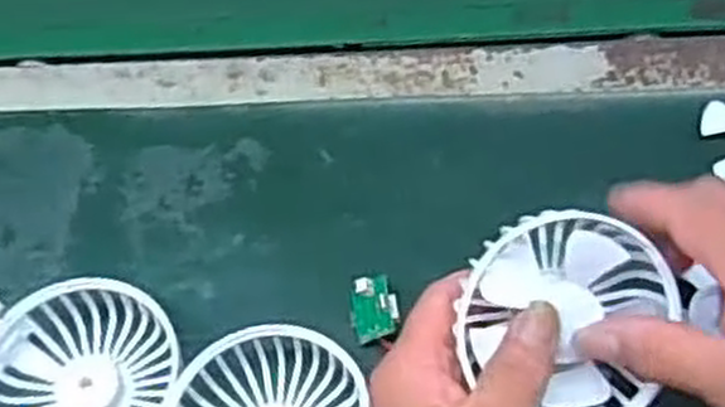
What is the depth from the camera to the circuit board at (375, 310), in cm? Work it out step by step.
Edge pixels: (375, 275), (375, 346)
True size parallel to the image plane ≈ 3.5 cm
Apparent size = 346 − 275 = 71 px
Focal length ≈ 1000 px
Depth = focal length × true size ÷ apparent size = 1000 × 3.5 ÷ 71 = 49.3 cm
